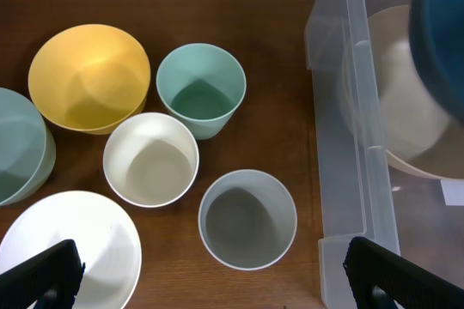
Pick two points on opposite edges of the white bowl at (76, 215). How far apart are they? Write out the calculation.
Physical size ≈ 11.6 cm
Opposite edges: (14, 222), (139, 272)
Apparent size = sqrt((139 - 14)^2 + (272 - 222)^2) = 135 px
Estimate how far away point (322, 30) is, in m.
0.289
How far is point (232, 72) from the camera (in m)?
0.264
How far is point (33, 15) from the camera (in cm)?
34.7
